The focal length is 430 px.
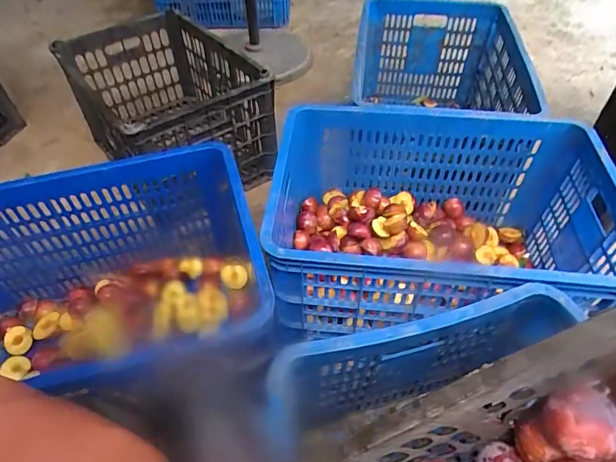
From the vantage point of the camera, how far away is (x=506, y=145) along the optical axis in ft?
2.753

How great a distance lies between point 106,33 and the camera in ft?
3.511

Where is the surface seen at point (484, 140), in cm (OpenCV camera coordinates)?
(34.5, -17.7, 83.7)

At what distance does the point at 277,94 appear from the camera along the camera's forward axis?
4.799 ft

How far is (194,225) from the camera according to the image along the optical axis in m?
0.827

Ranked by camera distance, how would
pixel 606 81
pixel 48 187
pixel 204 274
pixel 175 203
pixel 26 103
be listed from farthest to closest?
pixel 606 81, pixel 26 103, pixel 204 274, pixel 175 203, pixel 48 187

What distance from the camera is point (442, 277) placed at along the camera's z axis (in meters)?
0.574

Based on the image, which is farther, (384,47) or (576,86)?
(576,86)

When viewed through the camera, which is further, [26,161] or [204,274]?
[26,161]

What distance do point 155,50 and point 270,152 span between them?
1.241 ft

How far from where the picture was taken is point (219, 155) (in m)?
0.696

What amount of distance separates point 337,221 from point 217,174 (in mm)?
285

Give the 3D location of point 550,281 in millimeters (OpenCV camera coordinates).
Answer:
(312, 65, 551)

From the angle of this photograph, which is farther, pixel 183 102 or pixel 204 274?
pixel 183 102

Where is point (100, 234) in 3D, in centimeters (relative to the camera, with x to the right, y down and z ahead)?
(-37.2, 0.7, 76.5)

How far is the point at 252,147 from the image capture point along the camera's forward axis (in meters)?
1.026

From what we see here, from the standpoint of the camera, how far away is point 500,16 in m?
1.221

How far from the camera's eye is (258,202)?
1076 mm

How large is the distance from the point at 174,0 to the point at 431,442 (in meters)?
1.317

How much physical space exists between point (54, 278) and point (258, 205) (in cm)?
47.4

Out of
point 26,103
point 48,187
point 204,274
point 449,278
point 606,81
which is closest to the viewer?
point 449,278

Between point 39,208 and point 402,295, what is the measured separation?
1.933ft

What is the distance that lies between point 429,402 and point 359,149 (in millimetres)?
640
